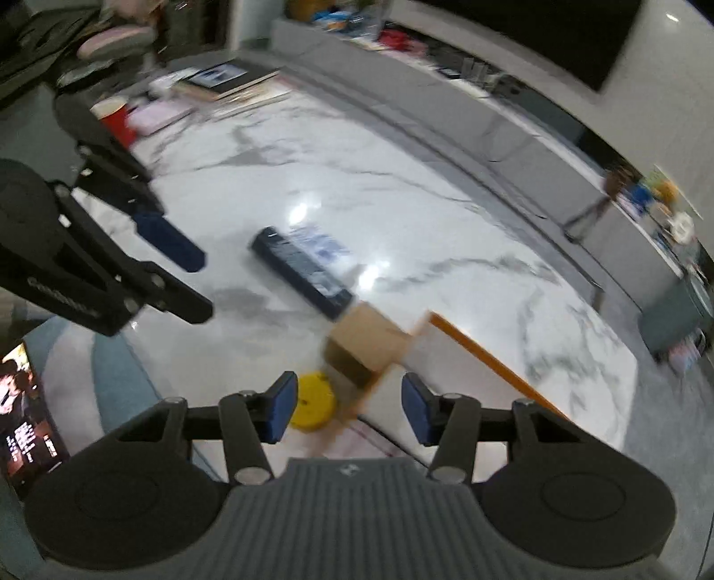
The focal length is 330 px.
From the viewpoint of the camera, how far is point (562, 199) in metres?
1.390

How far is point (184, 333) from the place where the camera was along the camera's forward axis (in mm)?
331

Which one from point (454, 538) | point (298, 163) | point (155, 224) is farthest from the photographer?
point (298, 163)

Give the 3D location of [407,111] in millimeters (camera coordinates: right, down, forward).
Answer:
(323, -1117, 1730)

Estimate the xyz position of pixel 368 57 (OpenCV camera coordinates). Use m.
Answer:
(0.098, -1.498, 1.660)

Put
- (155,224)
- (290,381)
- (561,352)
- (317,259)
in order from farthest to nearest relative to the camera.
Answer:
(561,352) > (317,259) > (155,224) > (290,381)

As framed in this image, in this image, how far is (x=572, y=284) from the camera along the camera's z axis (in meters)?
1.297

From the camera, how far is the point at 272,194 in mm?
486

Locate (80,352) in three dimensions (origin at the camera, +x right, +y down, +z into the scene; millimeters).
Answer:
(-302, 57, 277)

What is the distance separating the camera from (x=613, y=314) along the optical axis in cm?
127.7

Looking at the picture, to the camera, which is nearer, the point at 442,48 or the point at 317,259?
the point at 317,259

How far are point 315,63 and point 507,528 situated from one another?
2.563 metres

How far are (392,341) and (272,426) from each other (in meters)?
0.247

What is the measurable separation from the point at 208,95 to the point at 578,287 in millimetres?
1582

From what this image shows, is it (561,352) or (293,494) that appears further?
(561,352)

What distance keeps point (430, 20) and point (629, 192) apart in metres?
1.527

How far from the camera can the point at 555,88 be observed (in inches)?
49.64

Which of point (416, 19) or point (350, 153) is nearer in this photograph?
point (350, 153)

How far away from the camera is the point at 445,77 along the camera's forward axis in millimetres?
1534

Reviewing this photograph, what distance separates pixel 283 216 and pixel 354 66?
188.7cm

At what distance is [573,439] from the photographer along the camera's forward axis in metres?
0.065

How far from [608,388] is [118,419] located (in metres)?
0.704

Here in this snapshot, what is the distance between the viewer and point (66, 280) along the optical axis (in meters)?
0.091
